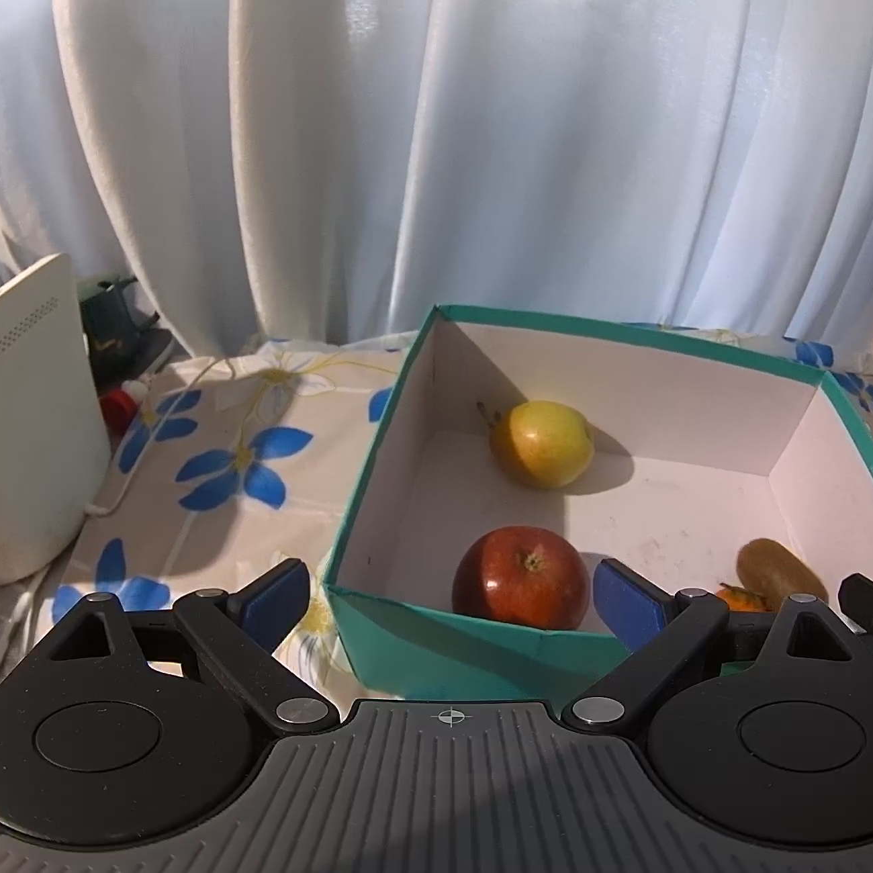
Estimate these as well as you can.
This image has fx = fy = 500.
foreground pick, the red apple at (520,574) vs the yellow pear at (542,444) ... The red apple
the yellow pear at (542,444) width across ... 6.7 centimetres
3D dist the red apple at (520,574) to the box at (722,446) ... 21.5 centimetres
